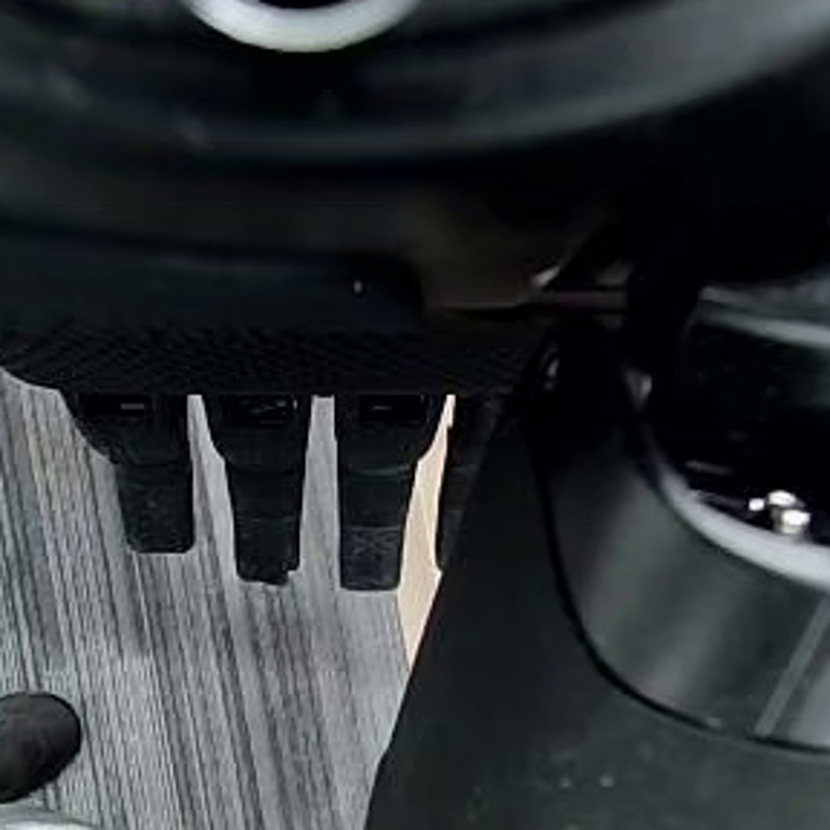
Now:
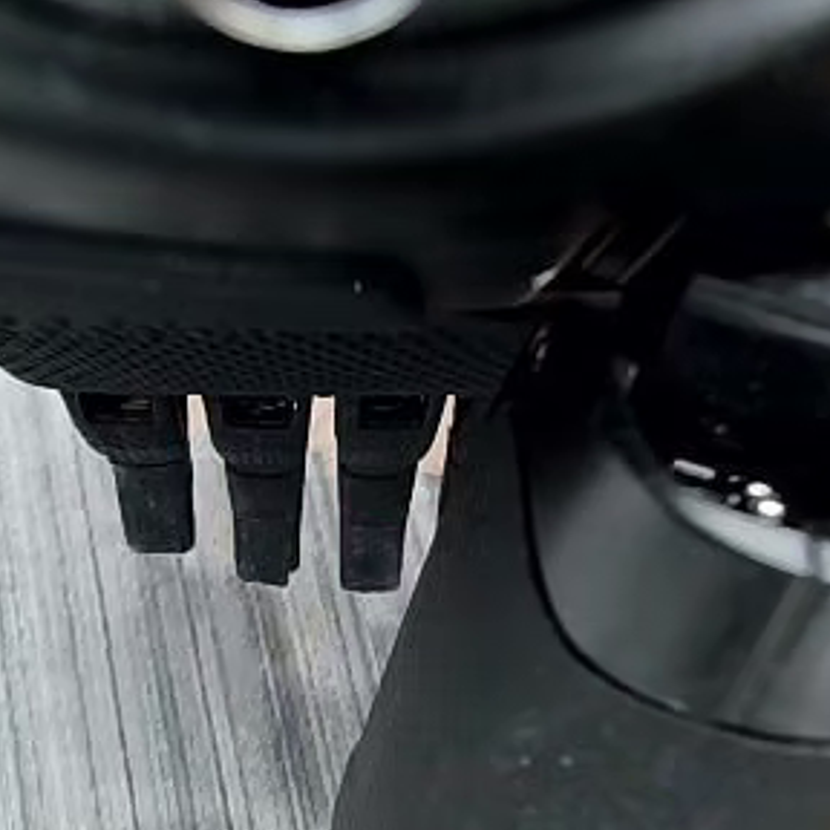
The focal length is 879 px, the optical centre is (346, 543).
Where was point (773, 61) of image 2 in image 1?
on the gripper
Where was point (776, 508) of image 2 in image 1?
on the gripper
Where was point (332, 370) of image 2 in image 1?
on the gripper
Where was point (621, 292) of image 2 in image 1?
on the gripper
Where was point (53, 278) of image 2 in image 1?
on the gripper
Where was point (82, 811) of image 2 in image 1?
out of view
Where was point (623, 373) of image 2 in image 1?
on the gripper
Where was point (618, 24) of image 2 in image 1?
on the gripper
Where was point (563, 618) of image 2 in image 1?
on the gripper
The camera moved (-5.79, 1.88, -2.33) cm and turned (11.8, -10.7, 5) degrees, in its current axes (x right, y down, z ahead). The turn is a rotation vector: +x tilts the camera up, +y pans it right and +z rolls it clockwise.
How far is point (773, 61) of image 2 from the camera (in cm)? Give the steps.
Match in image 1: it moves with the camera, so can't triangulate
Depth by eye ≈ 4.7 cm
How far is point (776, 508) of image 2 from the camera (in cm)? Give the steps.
Match in image 1: it moves with the camera, so can't triangulate
Depth by eye ≈ 5.7 cm
